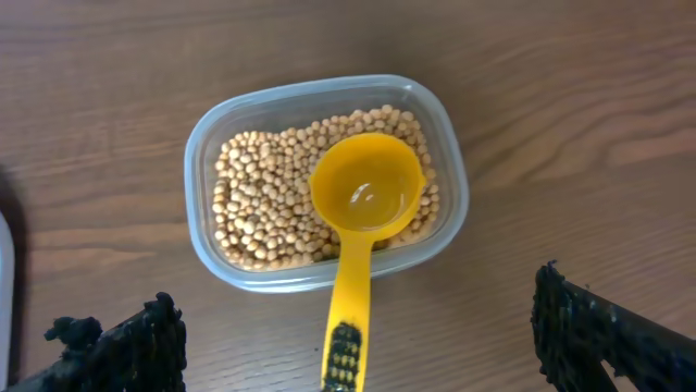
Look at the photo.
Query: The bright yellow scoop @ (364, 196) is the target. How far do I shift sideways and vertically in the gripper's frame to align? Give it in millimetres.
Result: Shift 12 millimetres right and 24 millimetres down.
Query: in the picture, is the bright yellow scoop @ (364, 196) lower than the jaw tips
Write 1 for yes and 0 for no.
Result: 0.
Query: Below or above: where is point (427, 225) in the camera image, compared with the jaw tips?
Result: Point (427, 225) appears above the jaw tips in the camera image.
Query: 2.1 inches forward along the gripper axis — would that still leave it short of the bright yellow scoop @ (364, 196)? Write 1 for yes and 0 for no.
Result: 1
